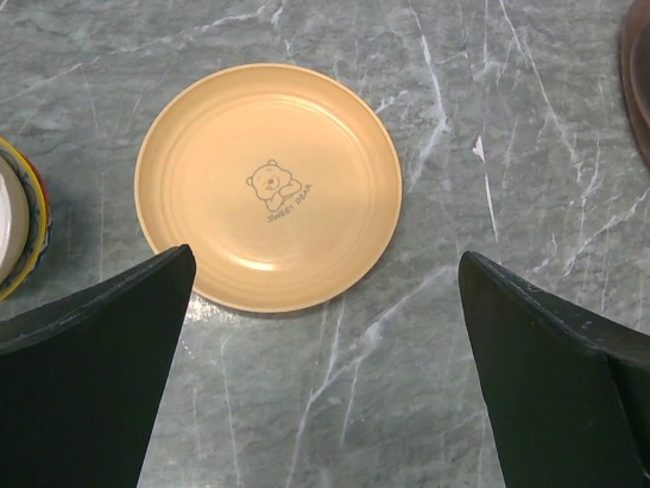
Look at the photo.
Along the horizontal axis of the image, is the orange plate at [269, 167] left or right of the patterned bowl at [39, 231]?
right

gripper goes 30 centimeters forward, fingertips short of the orange plate at [269, 167]?
no

